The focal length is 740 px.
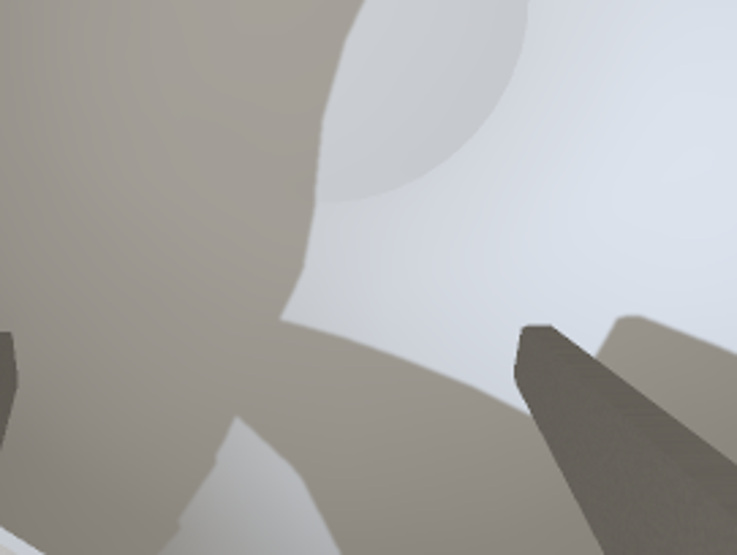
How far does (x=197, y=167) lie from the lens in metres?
0.16

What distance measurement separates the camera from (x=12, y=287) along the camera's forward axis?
5.19 inches

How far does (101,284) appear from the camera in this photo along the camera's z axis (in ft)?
0.48

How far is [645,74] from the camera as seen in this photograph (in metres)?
0.16

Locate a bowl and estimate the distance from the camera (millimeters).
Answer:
(368, 25), 152 millimeters

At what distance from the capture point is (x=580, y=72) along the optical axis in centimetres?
16.5
